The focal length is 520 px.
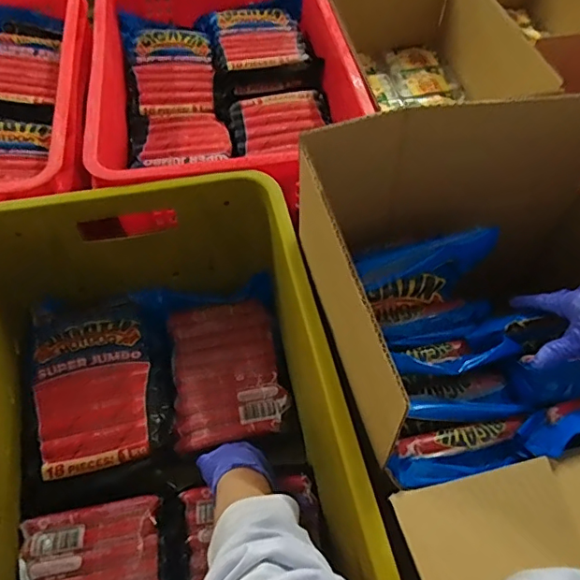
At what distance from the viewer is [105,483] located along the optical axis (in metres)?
0.604

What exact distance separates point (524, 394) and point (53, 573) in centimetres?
50.1

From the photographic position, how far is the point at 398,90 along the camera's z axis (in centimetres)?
93.9

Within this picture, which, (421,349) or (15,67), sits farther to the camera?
(15,67)

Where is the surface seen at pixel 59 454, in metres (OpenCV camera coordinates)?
(-0.253, 0.180, 0.571)

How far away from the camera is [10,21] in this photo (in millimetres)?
875

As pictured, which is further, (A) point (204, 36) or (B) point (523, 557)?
(A) point (204, 36)

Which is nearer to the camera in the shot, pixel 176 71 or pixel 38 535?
pixel 38 535

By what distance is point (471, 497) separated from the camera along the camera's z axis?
1.300ft

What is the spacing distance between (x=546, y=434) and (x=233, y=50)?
71.0 cm

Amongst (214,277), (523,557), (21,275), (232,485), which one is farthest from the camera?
(214,277)

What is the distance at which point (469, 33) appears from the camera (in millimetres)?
900

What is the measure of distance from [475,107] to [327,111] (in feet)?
1.168

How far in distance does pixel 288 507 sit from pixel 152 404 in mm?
283

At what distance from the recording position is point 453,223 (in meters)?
0.613

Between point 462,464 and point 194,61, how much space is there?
0.737m

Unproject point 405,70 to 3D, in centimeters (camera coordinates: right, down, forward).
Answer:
(21.3, -40.5, 96.1)

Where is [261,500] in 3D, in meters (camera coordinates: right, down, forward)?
(-0.021, 0.155, 0.383)

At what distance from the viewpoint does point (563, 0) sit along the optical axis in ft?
3.245

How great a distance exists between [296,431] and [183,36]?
68.9cm

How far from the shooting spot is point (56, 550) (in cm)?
54.6

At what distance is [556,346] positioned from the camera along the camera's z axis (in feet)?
1.512

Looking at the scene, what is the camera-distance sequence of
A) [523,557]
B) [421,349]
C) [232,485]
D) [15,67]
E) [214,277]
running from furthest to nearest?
[15,67]
[214,277]
[421,349]
[232,485]
[523,557]
